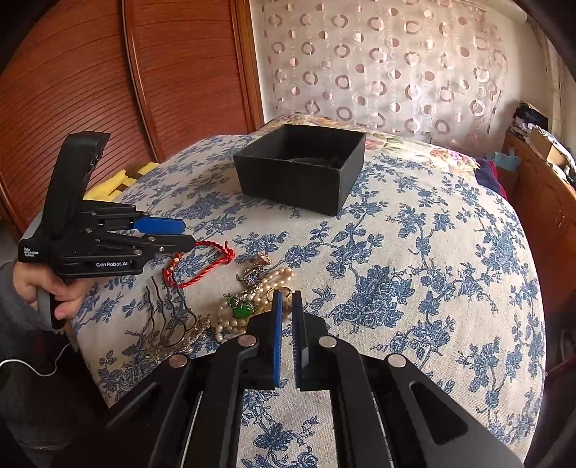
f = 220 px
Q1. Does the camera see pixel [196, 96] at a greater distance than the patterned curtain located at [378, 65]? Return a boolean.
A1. false

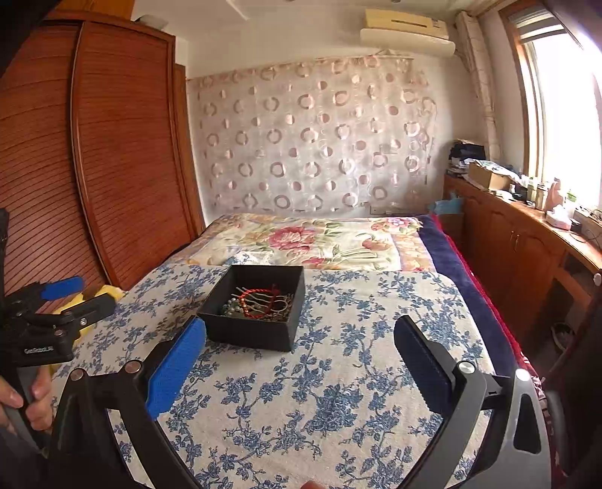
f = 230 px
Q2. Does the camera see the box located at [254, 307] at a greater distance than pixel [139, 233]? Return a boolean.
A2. false

